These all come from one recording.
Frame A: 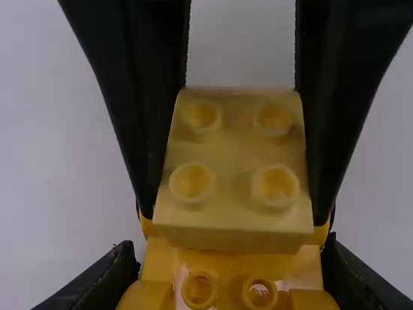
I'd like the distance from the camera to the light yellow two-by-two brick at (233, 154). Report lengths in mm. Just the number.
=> 68
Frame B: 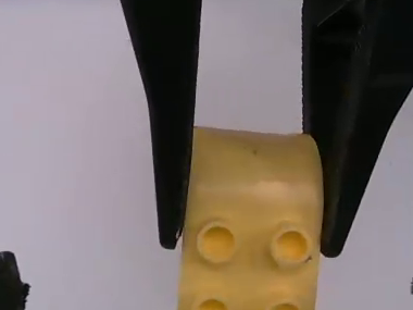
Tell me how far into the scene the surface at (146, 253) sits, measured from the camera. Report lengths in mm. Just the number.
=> 322
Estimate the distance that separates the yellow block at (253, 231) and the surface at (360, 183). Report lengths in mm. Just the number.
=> 25
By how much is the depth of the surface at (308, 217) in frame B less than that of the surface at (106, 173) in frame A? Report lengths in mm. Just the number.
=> 32
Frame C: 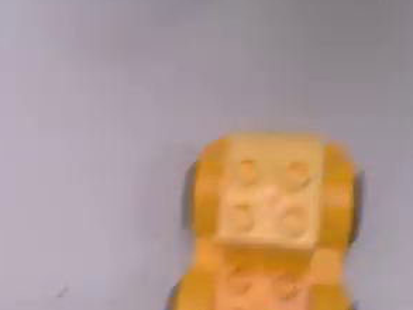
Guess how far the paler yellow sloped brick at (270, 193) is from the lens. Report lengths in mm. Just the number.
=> 187
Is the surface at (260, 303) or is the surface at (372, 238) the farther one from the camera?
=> surface at (372, 238)
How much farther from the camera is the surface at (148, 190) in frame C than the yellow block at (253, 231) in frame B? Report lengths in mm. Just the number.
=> 139
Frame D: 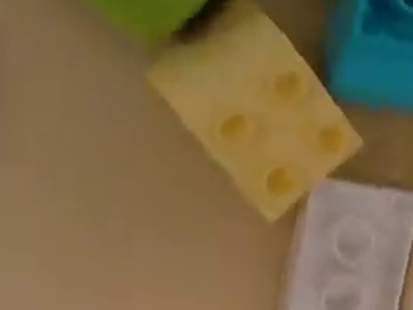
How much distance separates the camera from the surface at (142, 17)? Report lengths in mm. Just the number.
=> 139
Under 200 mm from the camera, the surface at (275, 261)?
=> Yep.
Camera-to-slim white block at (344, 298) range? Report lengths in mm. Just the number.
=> 164
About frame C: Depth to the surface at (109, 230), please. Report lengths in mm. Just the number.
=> 228
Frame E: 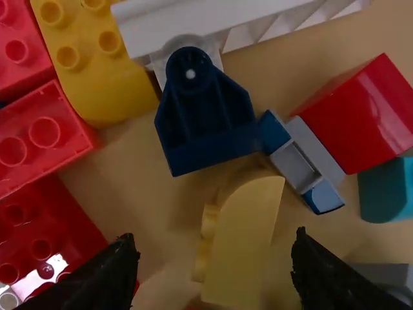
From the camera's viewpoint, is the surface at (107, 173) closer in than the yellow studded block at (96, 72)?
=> Nope.
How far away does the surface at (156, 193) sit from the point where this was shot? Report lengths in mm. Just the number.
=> 117
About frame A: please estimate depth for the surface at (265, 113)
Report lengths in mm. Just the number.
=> 72
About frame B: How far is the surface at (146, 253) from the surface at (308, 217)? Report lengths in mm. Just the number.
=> 243
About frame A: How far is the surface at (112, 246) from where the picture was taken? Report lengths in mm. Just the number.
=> 111
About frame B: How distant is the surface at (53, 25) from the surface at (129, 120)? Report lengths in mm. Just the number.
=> 147
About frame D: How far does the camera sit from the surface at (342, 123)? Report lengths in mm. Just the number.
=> 149
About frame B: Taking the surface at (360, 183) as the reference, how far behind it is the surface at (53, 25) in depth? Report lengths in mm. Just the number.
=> 339
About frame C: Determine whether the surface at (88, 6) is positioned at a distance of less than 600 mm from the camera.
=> Yep.
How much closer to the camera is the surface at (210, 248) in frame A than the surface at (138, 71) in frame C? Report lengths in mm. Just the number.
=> 186
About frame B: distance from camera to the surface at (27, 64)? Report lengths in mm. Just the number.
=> 407
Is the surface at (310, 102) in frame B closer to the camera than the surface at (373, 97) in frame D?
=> Yep.
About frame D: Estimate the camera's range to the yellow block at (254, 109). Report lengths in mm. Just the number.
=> 146
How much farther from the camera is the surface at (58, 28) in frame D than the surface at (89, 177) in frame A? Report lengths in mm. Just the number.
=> 32
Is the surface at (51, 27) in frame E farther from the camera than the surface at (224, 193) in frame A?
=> Yep.
